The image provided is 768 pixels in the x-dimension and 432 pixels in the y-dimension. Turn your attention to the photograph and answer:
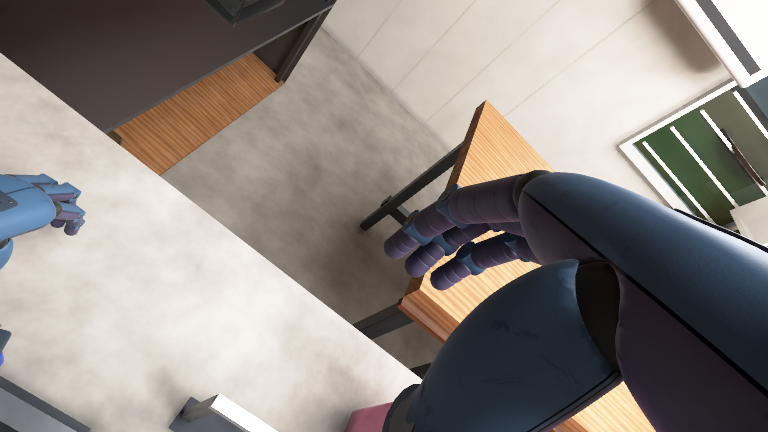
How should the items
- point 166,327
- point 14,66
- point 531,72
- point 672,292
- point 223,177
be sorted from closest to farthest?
point 672,292, point 166,327, point 14,66, point 223,177, point 531,72

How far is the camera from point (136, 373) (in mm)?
487

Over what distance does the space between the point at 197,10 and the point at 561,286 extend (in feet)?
4.584

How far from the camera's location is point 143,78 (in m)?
0.958

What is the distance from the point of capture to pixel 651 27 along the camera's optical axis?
2.006 m

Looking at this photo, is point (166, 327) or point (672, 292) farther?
point (166, 327)

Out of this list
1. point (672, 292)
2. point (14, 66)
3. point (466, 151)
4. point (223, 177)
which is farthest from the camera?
point (223, 177)

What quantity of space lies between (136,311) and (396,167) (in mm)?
1948

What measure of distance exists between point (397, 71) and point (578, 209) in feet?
8.820

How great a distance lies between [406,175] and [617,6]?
139.9 cm

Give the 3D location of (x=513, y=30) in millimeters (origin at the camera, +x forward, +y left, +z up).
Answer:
(2224, -738, 1058)

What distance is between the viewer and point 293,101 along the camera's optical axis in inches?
82.27

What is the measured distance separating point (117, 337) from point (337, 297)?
48.17 inches

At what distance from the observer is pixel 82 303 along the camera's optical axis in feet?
1.596

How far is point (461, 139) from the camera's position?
9.062 feet

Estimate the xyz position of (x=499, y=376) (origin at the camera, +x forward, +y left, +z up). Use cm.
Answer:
(8.2, -2.4, -3.4)

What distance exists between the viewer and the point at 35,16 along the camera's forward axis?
86.6 cm

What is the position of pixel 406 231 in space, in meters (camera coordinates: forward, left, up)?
(0.208, -0.012, -0.008)

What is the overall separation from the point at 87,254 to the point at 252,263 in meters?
0.220

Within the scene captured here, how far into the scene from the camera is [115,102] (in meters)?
0.887

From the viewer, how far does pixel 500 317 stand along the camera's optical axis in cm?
8.5

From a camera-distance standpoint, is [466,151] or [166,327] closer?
[166,327]

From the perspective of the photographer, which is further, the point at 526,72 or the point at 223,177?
the point at 526,72
